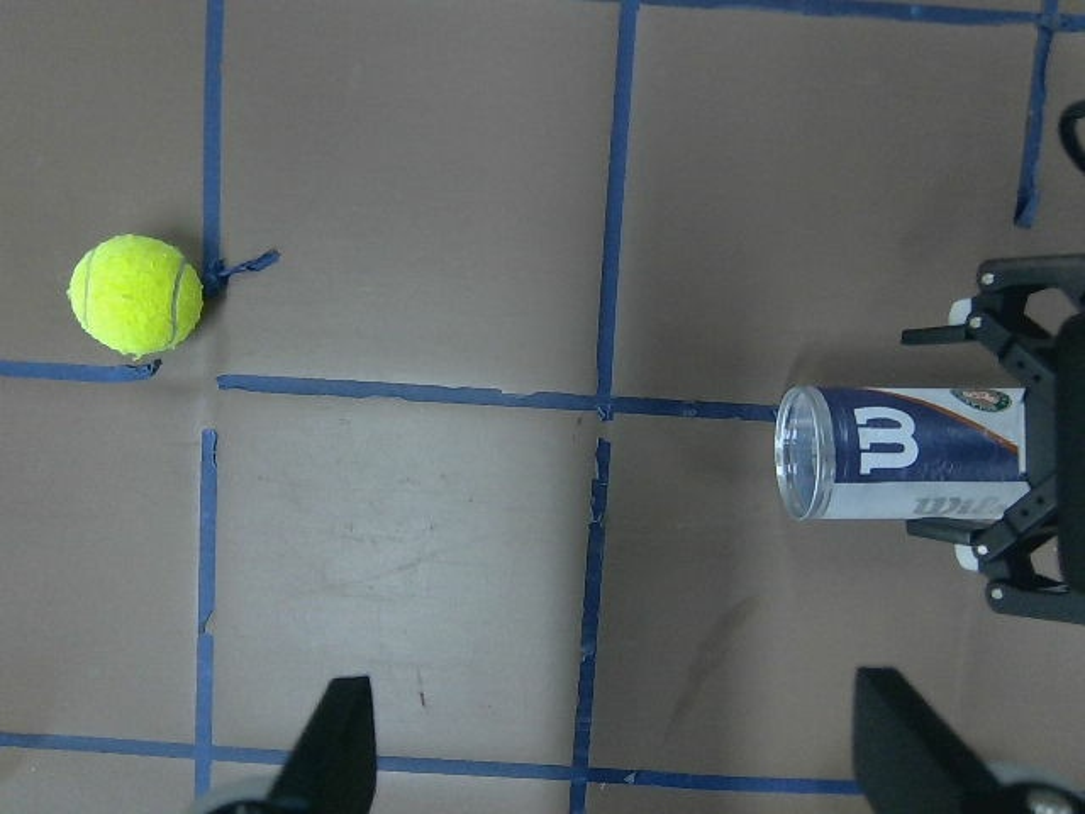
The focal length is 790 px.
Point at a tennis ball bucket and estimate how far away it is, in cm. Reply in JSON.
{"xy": [865, 453], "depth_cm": 40.1}
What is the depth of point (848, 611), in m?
0.491
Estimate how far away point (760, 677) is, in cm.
49.6
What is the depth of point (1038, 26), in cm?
45.5
